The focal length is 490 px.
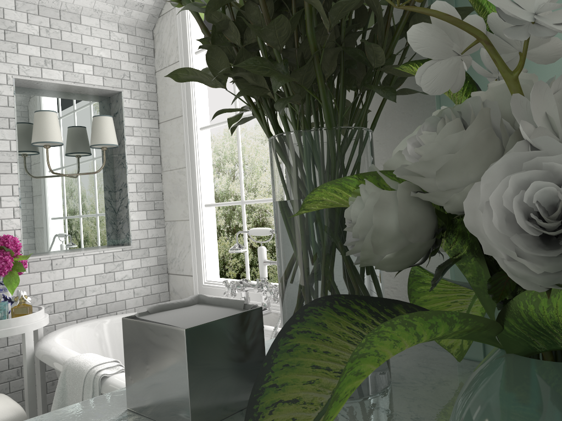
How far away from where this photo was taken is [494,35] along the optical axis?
1.11 feet

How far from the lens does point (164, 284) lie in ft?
11.6

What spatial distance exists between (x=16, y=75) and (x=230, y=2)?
286 cm

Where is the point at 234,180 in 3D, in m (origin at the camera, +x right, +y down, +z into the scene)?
(-1.05, -0.21, 11.05)

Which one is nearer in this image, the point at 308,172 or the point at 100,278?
the point at 308,172

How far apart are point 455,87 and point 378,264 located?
0.46ft

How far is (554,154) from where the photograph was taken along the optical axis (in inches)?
11.0

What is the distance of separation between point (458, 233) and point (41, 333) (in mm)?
2845

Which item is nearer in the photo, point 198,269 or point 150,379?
point 150,379

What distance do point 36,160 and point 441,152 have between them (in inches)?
131

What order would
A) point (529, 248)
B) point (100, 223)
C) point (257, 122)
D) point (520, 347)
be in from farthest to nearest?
1. point (257, 122)
2. point (100, 223)
3. point (520, 347)
4. point (529, 248)

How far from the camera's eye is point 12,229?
2.88 m

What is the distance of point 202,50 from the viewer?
10.7 ft

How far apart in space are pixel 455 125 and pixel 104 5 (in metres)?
3.46

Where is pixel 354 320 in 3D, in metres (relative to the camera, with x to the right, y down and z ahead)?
(0.06, 0.10, 0.37)

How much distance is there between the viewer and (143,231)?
346 cm

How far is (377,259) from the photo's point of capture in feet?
1.22

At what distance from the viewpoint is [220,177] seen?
11424mm

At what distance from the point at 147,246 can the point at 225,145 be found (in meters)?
7.91

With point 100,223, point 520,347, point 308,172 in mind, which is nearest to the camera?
point 520,347

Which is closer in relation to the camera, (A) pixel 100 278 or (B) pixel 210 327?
(B) pixel 210 327

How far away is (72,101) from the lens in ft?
11.0

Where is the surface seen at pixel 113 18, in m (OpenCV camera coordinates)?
(-1.17, -1.20, 3.41)
